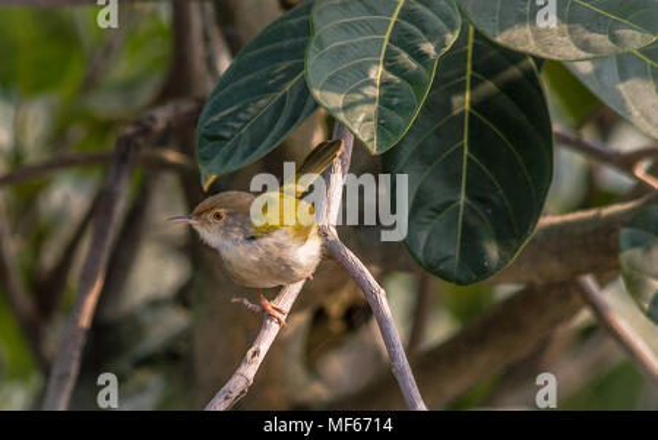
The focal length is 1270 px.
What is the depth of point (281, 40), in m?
0.61
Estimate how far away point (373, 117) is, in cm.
49.9
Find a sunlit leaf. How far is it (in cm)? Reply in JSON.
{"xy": [475, 161], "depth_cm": 59.4}
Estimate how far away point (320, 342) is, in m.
0.91
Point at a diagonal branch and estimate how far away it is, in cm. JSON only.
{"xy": [104, 243], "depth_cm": 69.4}
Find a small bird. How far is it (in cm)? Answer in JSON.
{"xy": [266, 231], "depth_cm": 58.5}
